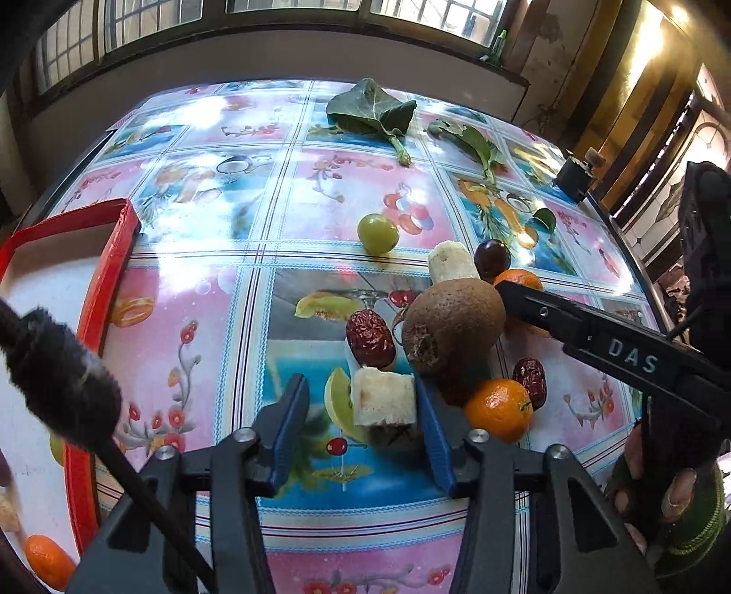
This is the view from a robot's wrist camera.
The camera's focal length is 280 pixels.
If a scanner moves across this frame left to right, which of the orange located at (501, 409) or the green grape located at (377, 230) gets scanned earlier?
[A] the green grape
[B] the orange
A
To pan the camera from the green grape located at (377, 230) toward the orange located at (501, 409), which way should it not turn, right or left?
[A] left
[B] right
A
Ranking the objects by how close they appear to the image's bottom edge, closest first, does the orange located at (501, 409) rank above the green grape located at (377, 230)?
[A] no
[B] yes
B
